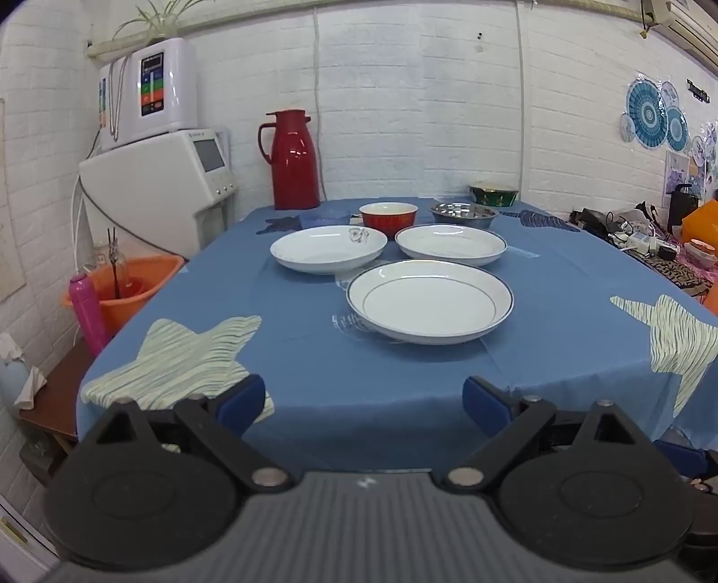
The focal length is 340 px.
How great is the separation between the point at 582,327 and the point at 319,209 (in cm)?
75.6

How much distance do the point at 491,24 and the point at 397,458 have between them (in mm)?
1230

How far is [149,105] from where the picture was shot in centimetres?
64.3

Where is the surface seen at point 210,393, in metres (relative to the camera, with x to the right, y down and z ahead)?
(-0.133, 0.079, 0.247)

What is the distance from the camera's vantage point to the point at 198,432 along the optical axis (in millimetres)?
72

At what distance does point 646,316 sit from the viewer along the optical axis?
1.088ft

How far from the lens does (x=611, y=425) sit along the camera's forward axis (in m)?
0.073

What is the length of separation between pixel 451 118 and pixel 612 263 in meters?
0.696

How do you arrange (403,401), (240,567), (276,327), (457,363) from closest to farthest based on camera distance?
(240,567) < (403,401) < (457,363) < (276,327)

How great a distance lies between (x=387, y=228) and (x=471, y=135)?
2.064 feet

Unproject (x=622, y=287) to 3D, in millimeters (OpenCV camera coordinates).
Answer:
(391, -17, 409)

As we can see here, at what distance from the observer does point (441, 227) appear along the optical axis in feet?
1.910

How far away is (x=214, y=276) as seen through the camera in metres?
0.486

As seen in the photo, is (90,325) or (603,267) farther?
(90,325)

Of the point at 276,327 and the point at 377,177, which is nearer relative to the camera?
the point at 276,327

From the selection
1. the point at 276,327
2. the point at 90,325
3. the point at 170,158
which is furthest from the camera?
the point at 170,158

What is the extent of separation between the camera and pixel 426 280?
41.2cm

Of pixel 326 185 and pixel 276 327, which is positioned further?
pixel 326 185

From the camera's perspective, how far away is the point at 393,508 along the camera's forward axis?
51 mm

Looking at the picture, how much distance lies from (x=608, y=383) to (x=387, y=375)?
21.7 cm

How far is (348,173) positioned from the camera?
99.7cm

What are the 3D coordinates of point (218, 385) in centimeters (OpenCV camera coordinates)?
(-12.8, 7.4, 25.7)

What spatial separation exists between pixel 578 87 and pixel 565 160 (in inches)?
12.18
